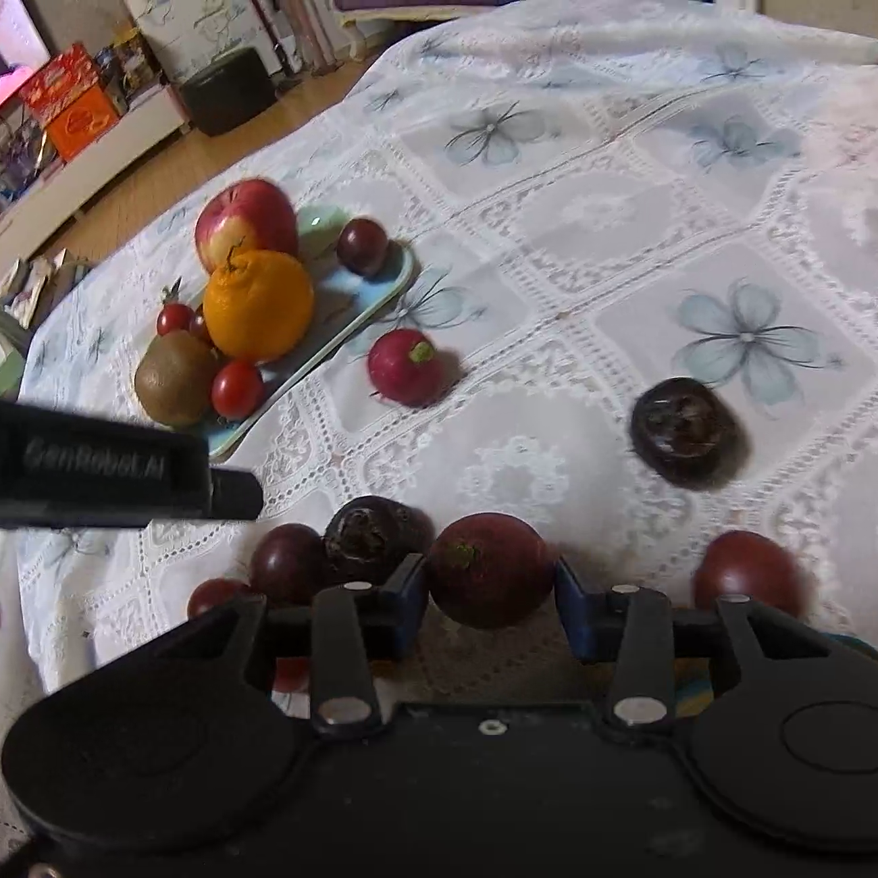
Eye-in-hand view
(1) Planning a pinch grasp: is the red radish located at <406, 370> narrower than the 6 centimetres finger gap? Return a boolean.
Solution: true
(2) Tell me the distance from the viewpoint to the apple located at <252, 215>. Round it. Say it as you would aloud.
Solution: twenty-six centimetres
(3) Checking: how far is the kiwi located at <177, 370> from my camera right now? Round it. Say it as you would aloud.
Solution: twenty-five centimetres
